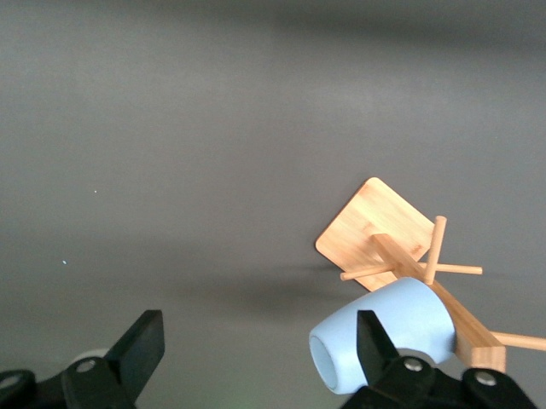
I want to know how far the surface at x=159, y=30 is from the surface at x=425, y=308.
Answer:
55.6 centimetres.
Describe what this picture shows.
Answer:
A pale blue mug and a wooden mug tree with a square base are on a plain grey surface, with black gripper fingers at the bottom edge.
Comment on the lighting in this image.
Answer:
Dim and soft, with faint shadows
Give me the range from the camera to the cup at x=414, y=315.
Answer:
27.2 centimetres.
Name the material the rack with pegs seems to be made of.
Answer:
Light-coloured wood
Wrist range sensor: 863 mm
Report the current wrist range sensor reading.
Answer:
The wrist range sensor reads 863 mm.
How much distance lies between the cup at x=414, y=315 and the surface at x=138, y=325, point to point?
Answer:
22.4 centimetres.
